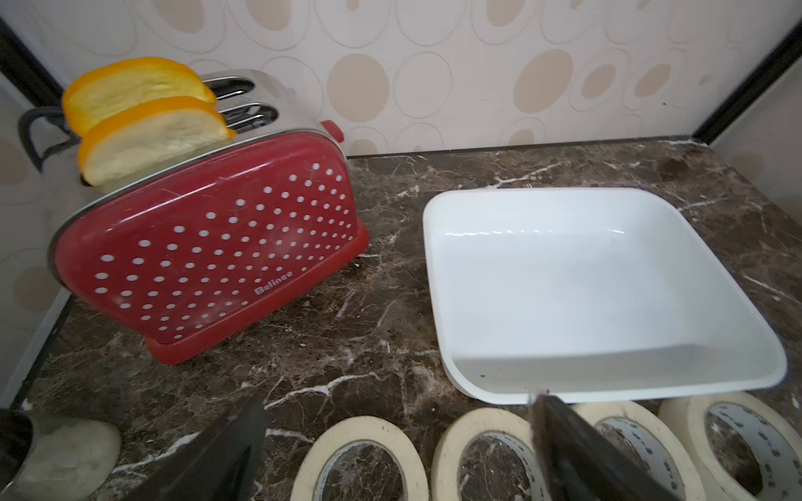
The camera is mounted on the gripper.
How far are the gripper fingertips from the roll at <661, 451>? Use centimeters.
=> 32.8
What's the left-right separation from the fingertips to the red dotted toaster? Use centimeters. Positive means left.
=> +16.2
Break down the path from the hand to the tape at <360, 430> into its three gripper-frame parts. Use centimeters. Use signs: + is left and down and forward.
=> +3.5, +17.0, +10.0
Suppose you drive the end effector forward by 8 cm. Would you still come up short of the red dotted toaster? Answer yes or no.
=> Yes
What is the current distance between the fingertips and the shallow white glossy storage box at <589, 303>? Use centimeters.
=> 38.1
